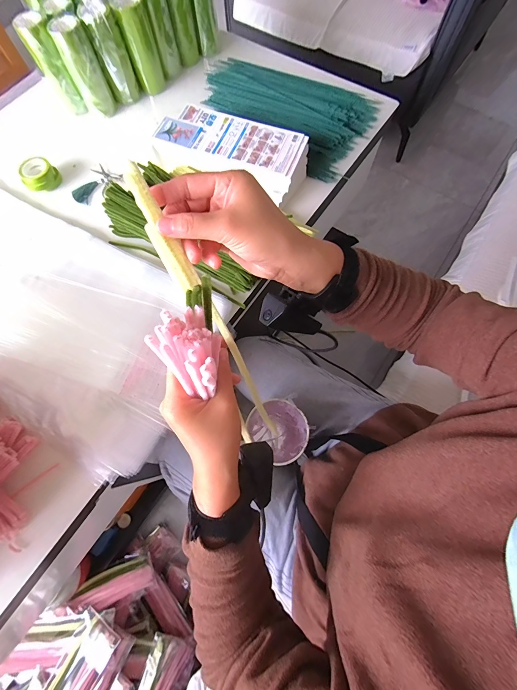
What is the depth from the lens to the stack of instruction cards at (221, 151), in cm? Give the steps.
Opposite edges: (158, 125), (305, 175)
Actual size across the view ≈ 30.5 cm
Apparent size = sqrt((305 - 158)^2 + (175 - 125)^2) = 155 px
Focal length ≈ 300 px
Distance from the camera = focal length * actual size / apparent size = 300 * 30.5 / 155 = 59.0 cm
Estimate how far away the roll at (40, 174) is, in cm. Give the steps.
Opposite edges: (18, 174), (60, 174)
Actual size across the view ≈ 8.5 cm
Apparent size = 60 - 18 = 42 px
Distance from the camera = focal length * actual size / apparent size = 300 * 8.5 / 42 = 60.7 cm
